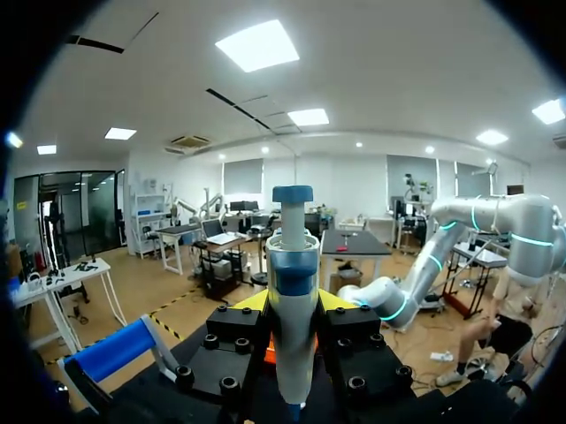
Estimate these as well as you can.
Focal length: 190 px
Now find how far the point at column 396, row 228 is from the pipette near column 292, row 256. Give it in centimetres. 522.4 cm
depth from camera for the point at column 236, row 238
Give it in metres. 2.340 m
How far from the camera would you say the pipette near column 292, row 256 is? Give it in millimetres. 83 mm
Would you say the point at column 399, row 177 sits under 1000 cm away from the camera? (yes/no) Yes
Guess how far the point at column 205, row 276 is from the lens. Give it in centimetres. 227.9 cm
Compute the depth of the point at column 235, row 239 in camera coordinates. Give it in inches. 90.0 in
